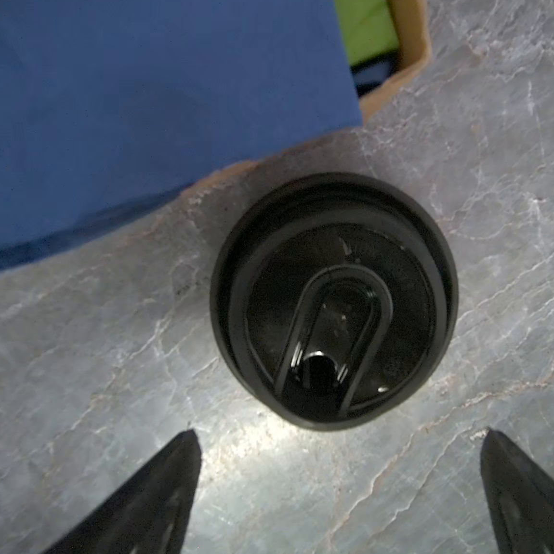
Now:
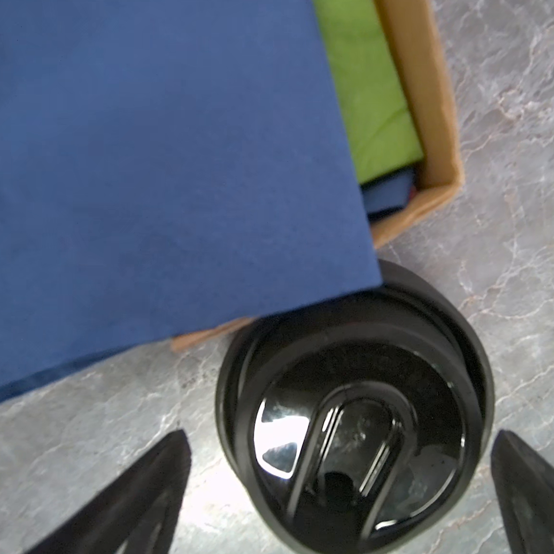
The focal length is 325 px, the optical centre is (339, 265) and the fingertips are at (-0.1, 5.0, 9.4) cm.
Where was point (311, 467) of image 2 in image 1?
[298, 347]
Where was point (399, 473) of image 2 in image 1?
[375, 353]
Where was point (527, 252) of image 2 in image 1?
[490, 179]
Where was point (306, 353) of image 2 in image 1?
[294, 235]
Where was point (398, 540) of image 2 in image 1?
[373, 411]
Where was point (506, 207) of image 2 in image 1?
[472, 137]
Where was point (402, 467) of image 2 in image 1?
[377, 347]
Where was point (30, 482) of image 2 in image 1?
[27, 383]
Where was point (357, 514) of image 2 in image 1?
[337, 394]
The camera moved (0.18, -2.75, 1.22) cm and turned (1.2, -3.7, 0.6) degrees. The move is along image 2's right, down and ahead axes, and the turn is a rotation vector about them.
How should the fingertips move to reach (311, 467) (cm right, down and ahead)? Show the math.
Same point in image 1: (298, 347)
Lens distortion: small
With the camera's turn undone = (298, 347) rotated by (-1.2, 3.7, -0.6) degrees = (320, 354)
Disparity in y = 354 - 467 = -113 px
Pixels from centre = 354 - 265 = 89 px
Depth = (focal length * move down - pixels from centre * move ahead) / disparity = (325 * (-2.75) - 89 * 1.22) / (-113) = (-893.75 - 108.58) / (-113) = -1002.33 / (-113) = 8.9 cm
Right of the camera ~ -0.8 cm
Down from the camera ~ 5.2 cm
From the fingertips = (right, down, depth) - fingertips = (-0.8, 5.2, 8.9) - (-0.1, 5.0, 9.4) = (-0.7, 0.2, -0.5) cm
Between the fingers? yes
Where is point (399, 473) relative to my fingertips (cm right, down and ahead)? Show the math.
Same point in image 1: (375, 353)
Lens distortion: small
With the camera's turn undone = (375, 353) rotated by (-1.2, 3.7, -0.6) degrees = (398, 361)
Disparity in y = 361 - 473 = -112 px
Pixels from centre = 361 - 265 = 96 px
Depth = (focal length * move down - pixels from centre * move ahead) / disparity = (325 * (-2.75) - 96 * 1.22) / (-112) = (-893.75 - 117.12) / (-112) = -1010.87 / (-112) = 9.0 cm
Right of the camera ~ 1.7 cm
Down from the camera ~ 5.4 cm
From the fingertips = (right, down, depth) - fingertips = (1.7, 5.4, 9.0) - (-0.1, 5.0, 9.4) = (1.8, 0.4, -0.4) cm
Between the fingers? yes
